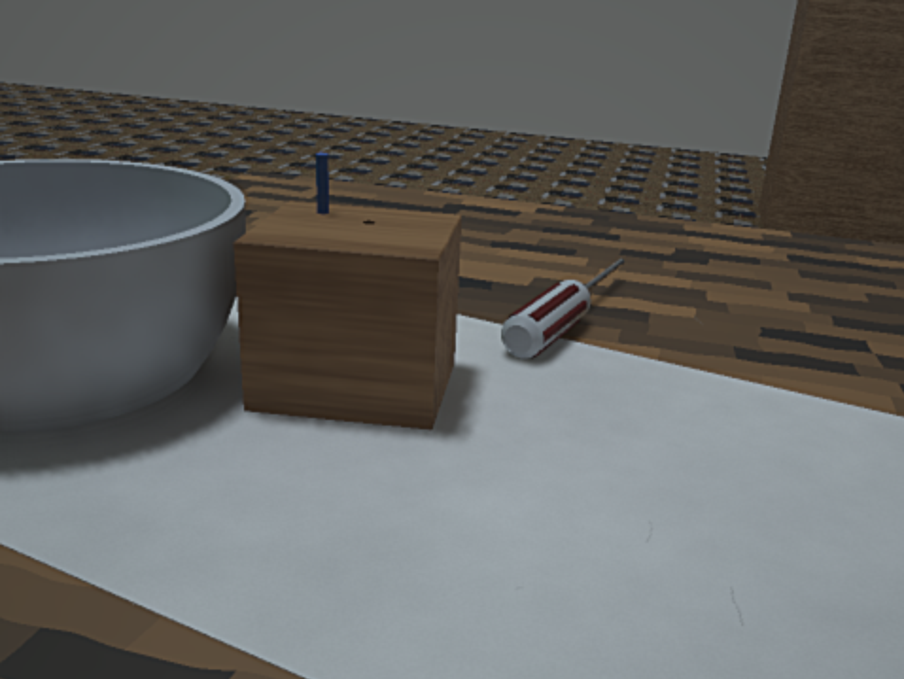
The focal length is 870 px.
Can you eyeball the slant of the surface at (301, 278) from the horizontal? 90 degrees
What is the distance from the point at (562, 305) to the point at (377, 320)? 11.5 centimeters
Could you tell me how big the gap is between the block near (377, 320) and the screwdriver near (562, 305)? 2.1 centimeters
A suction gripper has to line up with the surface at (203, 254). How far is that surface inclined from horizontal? 88 degrees
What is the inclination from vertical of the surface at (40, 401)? 28 degrees
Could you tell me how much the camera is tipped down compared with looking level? 23 degrees
